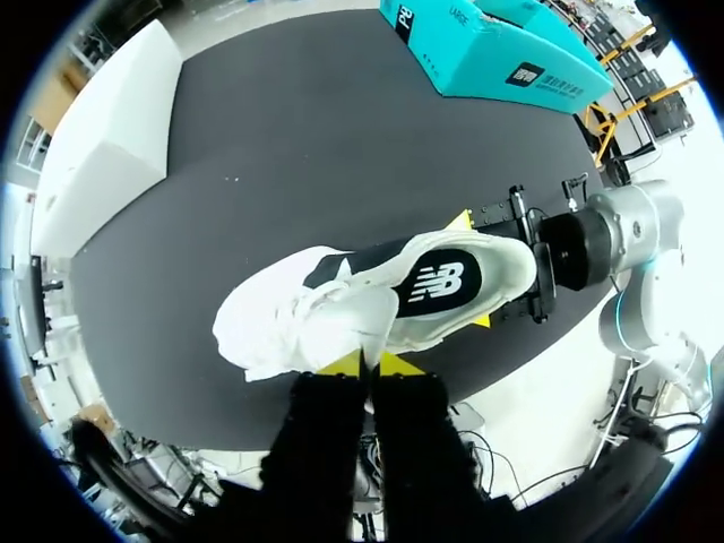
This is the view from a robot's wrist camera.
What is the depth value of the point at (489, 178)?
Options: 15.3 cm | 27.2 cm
27.2 cm
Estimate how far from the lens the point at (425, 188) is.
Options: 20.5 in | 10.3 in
10.3 in
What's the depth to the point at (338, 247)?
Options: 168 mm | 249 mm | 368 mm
249 mm
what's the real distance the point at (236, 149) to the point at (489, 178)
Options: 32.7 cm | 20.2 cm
32.7 cm
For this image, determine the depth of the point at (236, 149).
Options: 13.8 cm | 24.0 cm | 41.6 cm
24.0 cm
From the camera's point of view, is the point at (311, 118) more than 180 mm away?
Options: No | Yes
Yes
